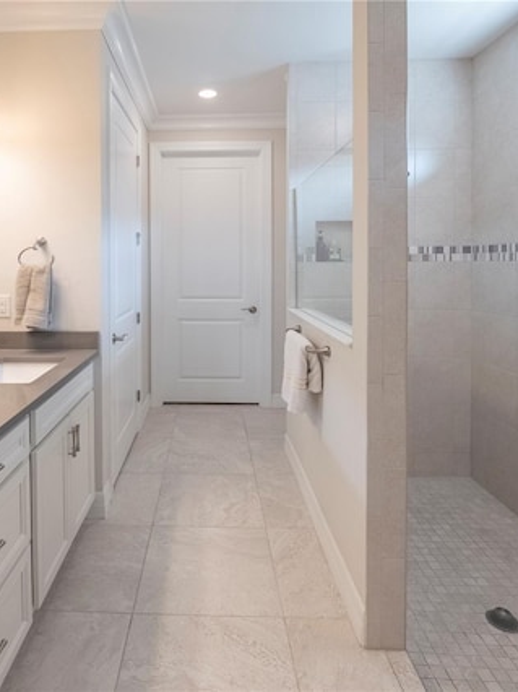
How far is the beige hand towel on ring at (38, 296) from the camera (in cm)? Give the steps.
Edge pixels: (39, 265), (35, 329)
True size ≈ 29.6 cm
Size in the image = sqrt((39 - 35)^2 + (329 - 265)^2) = 64 px
Focal length ≈ 580 px
Distance = focal length * true size / size in the image = 580 * 29.6 / 64 = 268.2 cm
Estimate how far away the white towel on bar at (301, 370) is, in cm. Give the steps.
Edge pixels: (299, 331), (295, 412)
True size ≈ 36.3 cm
Size in the image = sqrt((299 - 295)^2 + (412 - 331)^2) = 81 px
Distance = focal length * true size / size in the image = 580 * 36.3 / 81 = 259.9 cm
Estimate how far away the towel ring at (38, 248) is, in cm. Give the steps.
Edge pixels: (16, 255), (53, 255)
True size ≈ 17.7 cm
Size in the image = 53 - 16 = 37 px
Distance = focal length * true size / size in the image = 580 * 17.7 / 37 = 277.5 cm
